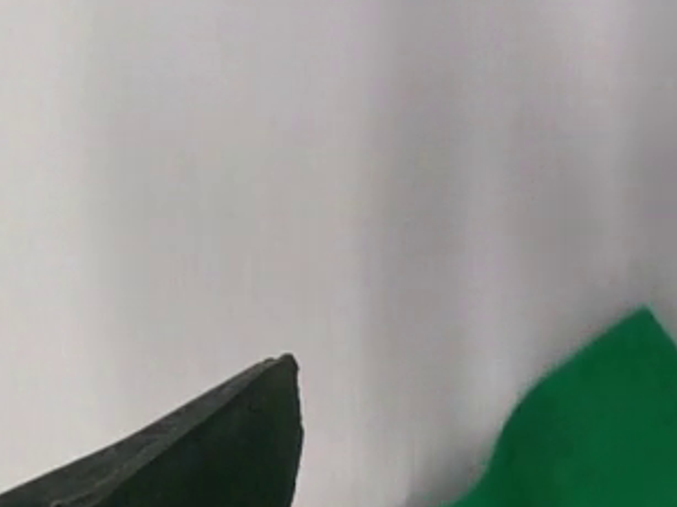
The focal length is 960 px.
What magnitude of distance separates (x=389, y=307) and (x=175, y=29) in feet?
0.268

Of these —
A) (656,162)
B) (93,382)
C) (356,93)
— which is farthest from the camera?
(93,382)

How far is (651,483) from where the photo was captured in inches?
8.03

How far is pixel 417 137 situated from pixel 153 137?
6.4 centimetres

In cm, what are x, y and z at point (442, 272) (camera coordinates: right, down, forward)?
(2.4, 0.4, 22.0)

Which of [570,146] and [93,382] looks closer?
[570,146]

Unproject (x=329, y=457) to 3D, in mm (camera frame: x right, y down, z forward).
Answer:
(-1, 49, 232)

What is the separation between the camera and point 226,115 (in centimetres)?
23.7

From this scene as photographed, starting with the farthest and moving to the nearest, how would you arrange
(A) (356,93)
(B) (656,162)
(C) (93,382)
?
(C) (93,382)
(A) (356,93)
(B) (656,162)

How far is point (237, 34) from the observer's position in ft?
0.771

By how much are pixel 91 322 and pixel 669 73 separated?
0.493 feet

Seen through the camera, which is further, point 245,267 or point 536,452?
point 245,267

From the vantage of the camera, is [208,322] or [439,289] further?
[208,322]

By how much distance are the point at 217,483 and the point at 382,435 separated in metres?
0.108

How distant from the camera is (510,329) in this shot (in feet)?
0.706

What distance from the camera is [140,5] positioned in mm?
243

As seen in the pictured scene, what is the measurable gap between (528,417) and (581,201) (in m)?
0.051

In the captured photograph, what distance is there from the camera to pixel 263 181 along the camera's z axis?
234mm

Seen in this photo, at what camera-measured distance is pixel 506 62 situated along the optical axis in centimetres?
21.3

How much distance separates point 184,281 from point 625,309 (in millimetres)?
106

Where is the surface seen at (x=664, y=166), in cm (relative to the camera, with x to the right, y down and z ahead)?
(7.1, -2.0, 20.2)

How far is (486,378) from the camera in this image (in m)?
0.218

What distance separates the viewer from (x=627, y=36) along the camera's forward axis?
0.204 m
